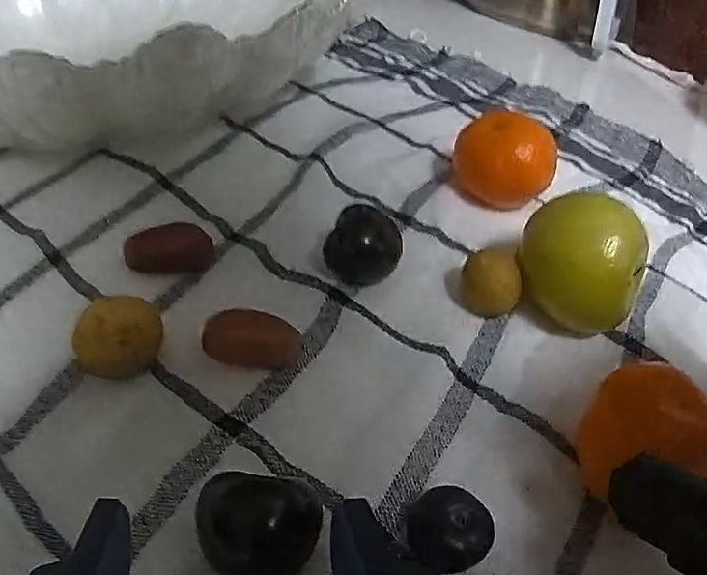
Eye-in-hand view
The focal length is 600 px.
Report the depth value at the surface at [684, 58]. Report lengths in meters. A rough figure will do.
Roughly 0.48 m from the viewpoint.
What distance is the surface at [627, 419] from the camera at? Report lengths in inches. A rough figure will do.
6 in.
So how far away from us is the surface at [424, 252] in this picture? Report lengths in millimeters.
228 mm or so.
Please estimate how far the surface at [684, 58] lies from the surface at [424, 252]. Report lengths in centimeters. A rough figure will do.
45 cm or so.
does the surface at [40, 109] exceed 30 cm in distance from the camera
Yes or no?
no
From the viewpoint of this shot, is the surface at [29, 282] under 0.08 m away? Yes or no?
no
